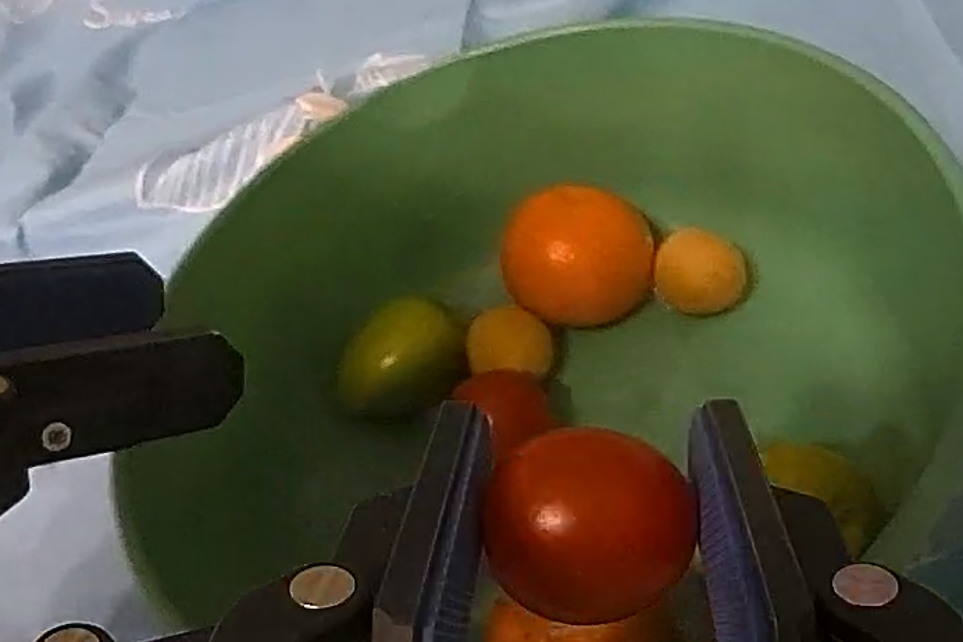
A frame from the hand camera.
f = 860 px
If the gripper ignored the item closer to the image's top edge, which of the orange at pixel (x=574, y=246) or the red tomato at pixel (x=589, y=523) would it pick?

the red tomato

Suppose the arm on whichever side of the frame is closer handles the green bowl at pixel (x=859, y=341). Is that the left-side arm?

no

